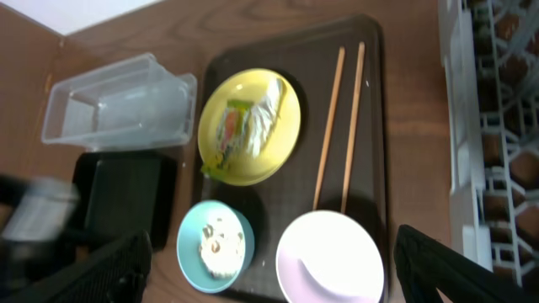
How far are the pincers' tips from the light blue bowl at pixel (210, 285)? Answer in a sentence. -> From the fingertips, the distance to the light blue bowl at pixel (210, 285) comes to 0.341 m.
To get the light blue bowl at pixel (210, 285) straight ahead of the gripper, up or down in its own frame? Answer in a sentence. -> In the gripper frame, the vertical direction toward the light blue bowl at pixel (210, 285) is down.
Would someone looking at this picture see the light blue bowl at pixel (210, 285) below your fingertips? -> Yes.
